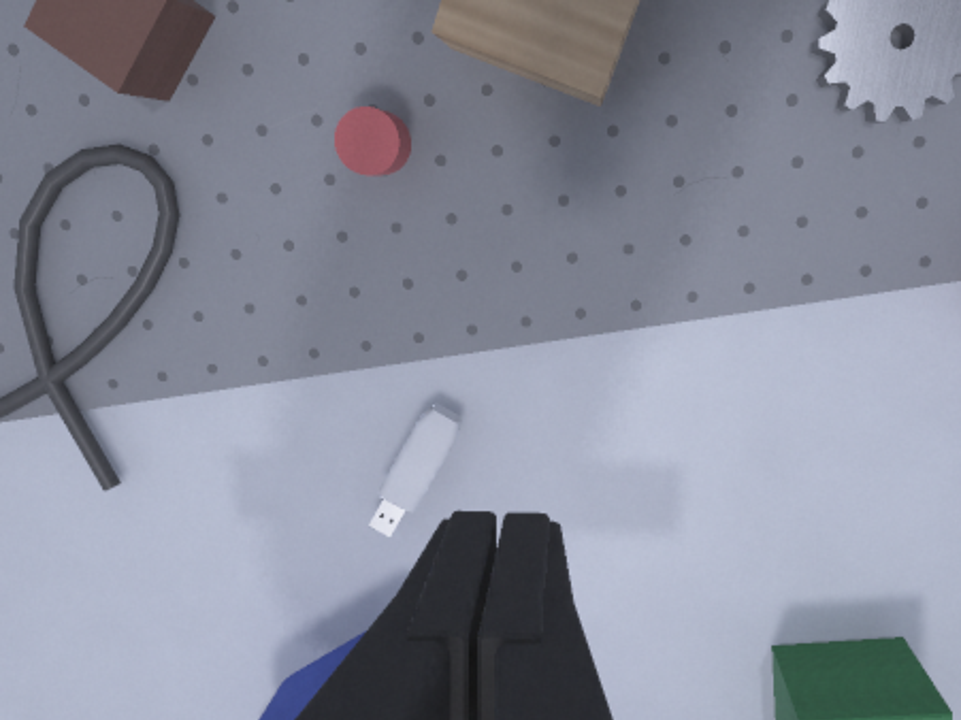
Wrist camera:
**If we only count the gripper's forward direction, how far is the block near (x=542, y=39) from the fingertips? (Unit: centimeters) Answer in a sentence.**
The axial distance from the jaws to the block near (x=542, y=39) is 10.7 centimeters.

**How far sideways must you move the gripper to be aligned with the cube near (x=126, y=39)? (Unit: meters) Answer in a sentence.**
With respect to the gripper tips, the lateral displacement of the cube near (x=126, y=39) is 0.107 meters left.

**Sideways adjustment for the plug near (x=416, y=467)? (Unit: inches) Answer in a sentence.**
With respect to the gripper tips, the lateral displacement of the plug near (x=416, y=467) is 1.5 inches left.

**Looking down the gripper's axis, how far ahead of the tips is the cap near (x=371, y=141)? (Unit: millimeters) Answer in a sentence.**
Measured along the approach axis, the fingertips are short of the cap near (x=371, y=141) by 125 millimeters.

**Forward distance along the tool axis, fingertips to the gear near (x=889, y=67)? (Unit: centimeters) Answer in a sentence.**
Moving straight along its axis, the tool tip reaches the level of the gear near (x=889, y=67) after 12.7 centimeters.

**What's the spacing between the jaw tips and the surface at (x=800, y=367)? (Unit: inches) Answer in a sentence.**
Measured from the fingertips, the surface at (x=800, y=367) is 6.5 inches away.

